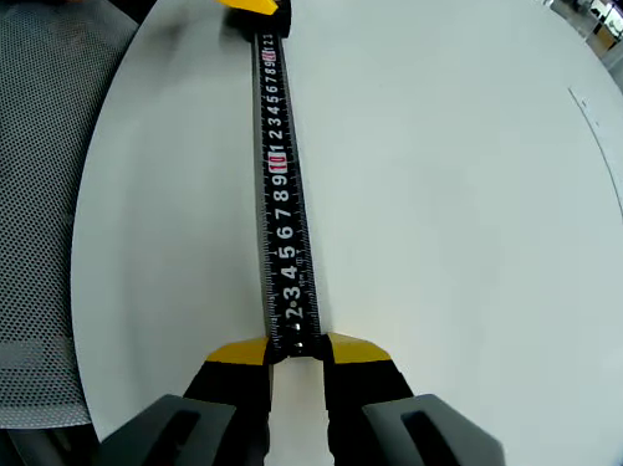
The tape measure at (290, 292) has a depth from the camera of 114mm.
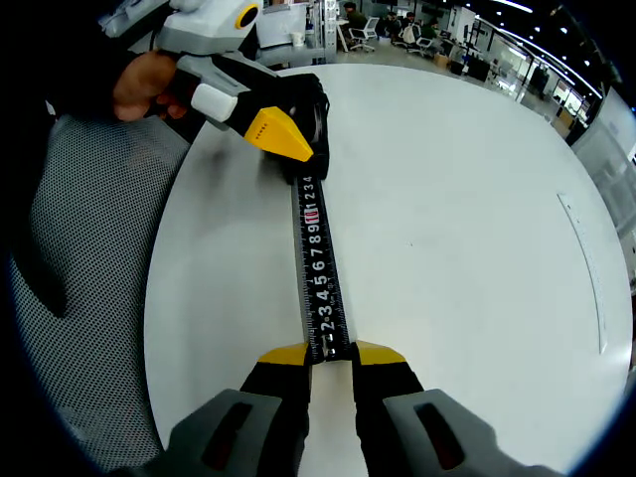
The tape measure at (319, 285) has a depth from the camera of 124mm.
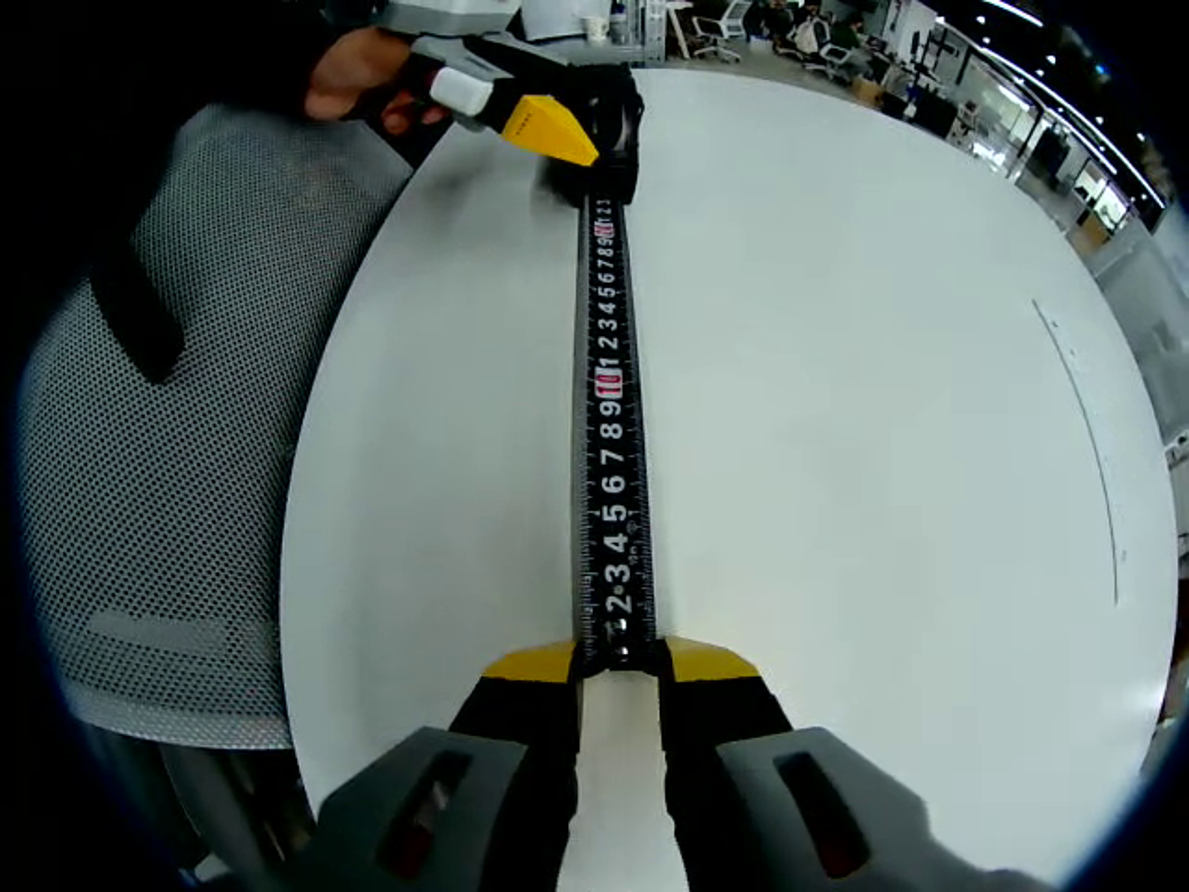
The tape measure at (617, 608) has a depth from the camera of 112mm.
